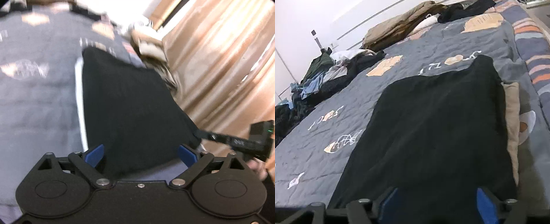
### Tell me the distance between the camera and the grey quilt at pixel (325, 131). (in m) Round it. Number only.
0.71

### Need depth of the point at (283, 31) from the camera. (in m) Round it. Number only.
2.39

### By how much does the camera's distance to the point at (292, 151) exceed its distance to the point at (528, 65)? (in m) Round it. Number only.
0.36

